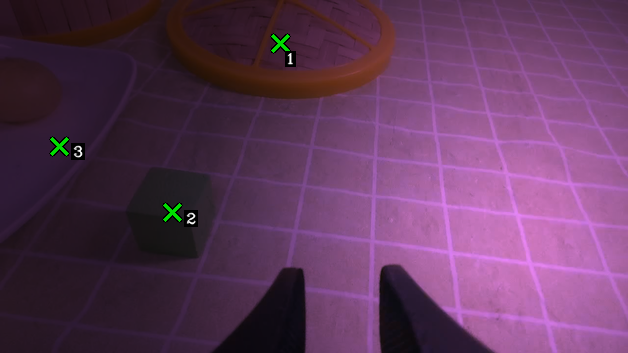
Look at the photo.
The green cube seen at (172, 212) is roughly 50 millimetres across.
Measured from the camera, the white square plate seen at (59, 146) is 302 millimetres away.
